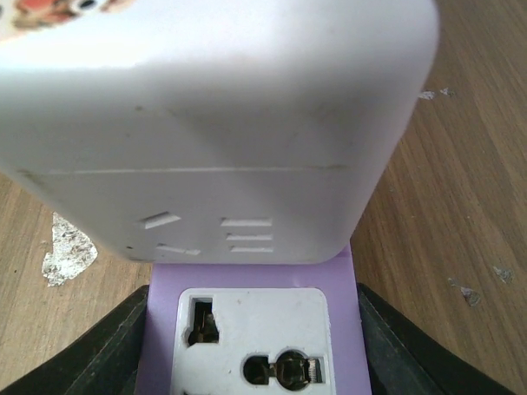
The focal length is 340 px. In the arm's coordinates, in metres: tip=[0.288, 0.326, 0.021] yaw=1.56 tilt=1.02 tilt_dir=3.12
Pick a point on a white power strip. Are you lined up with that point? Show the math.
White power strip: at (242, 339)
Going straight down, the gripper lands at: (252, 304)
Offset right in the picture ≈ -0.003 m
Offset up in the picture ≈ -0.011 m
Picture right, in the arm's axes = (cos(yaw), sin(yaw)) = (cos(1.56), sin(1.56)) = (0.011, 1.000)
Picture up, in the arm's axes = (-sin(yaw), cos(yaw)) = (-1.000, 0.011)
Move = offset right × picture right + offset up × picture up = -0.003 × (0.011, 1.000) + (-0.011) × (-1.000, 0.011) = (0.011, -0.003) m
Goal = tip + move = (0.288, 0.326) + (0.011, -0.003) = (0.299, 0.323) m
Length of the move = √(0.011² + (-0.003)²) = 0.011 m
Lined up (within 0.02 m)? 0.011 < 0.02, so yes
